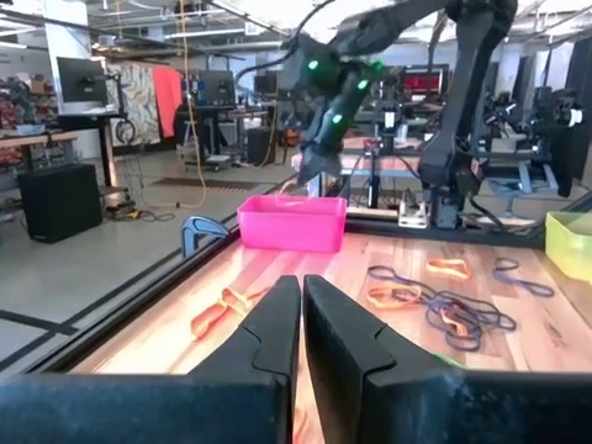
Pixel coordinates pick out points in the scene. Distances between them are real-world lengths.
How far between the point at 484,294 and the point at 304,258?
0.859 feet

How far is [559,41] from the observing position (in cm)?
425.9

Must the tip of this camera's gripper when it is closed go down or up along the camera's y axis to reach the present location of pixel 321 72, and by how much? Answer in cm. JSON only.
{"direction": "up", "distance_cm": 22.2}

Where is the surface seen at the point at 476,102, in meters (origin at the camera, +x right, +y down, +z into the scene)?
(0.294, -0.195, 0.675)

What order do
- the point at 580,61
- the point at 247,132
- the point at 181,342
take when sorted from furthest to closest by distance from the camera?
the point at 247,132 → the point at 580,61 → the point at 181,342

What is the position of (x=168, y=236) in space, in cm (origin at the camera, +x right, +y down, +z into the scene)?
(-111.1, 12.3, 339.8)

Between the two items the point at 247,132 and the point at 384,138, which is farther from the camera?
the point at 247,132

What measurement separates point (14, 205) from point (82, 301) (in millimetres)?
1845

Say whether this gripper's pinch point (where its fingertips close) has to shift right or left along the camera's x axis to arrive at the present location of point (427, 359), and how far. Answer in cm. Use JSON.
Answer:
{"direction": "right", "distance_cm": 1.8}

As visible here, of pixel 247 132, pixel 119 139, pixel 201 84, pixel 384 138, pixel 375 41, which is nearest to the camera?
pixel 375 41

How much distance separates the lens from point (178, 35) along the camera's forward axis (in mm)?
5031

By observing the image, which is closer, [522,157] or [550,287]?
[550,287]

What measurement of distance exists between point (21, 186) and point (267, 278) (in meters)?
3.375

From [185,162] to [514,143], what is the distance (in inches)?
172.20

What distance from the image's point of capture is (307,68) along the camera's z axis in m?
0.536

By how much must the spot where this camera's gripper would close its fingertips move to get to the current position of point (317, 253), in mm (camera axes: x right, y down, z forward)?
(32, 32, 560)

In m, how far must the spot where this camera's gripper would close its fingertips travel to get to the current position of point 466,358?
0.356

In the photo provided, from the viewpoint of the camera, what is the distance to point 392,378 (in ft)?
0.186

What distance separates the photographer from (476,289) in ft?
1.811

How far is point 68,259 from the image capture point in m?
2.879

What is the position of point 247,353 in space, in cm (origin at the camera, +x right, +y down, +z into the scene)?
(-0.8, 2.1, 6.3)

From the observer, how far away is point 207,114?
526.1cm

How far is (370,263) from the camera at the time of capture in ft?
2.078

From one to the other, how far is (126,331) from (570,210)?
69.2 cm

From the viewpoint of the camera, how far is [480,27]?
64.5cm

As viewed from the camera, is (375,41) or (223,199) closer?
(375,41)

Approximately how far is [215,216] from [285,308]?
3840 millimetres
